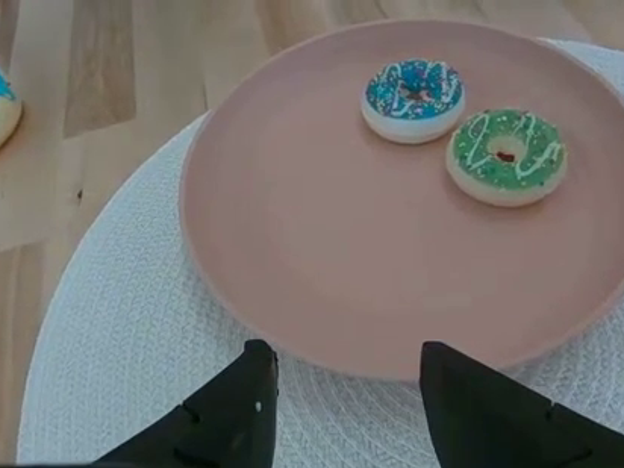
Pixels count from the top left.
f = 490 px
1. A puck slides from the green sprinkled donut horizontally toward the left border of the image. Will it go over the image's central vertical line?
yes
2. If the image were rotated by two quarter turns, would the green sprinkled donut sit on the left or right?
left
